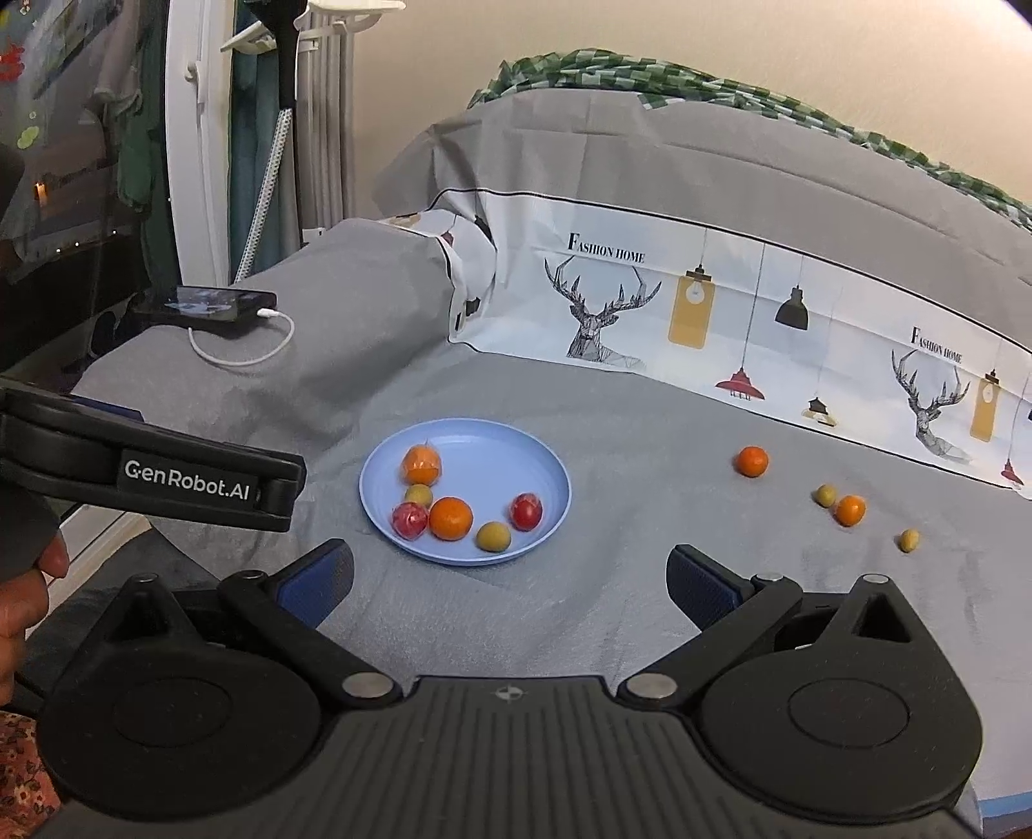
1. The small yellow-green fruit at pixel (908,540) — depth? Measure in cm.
41.0 centimeters
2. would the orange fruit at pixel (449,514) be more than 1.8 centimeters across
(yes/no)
yes
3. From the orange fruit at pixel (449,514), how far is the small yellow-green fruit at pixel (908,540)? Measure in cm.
51.7 centimeters
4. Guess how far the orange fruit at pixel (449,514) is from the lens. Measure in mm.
407 millimeters
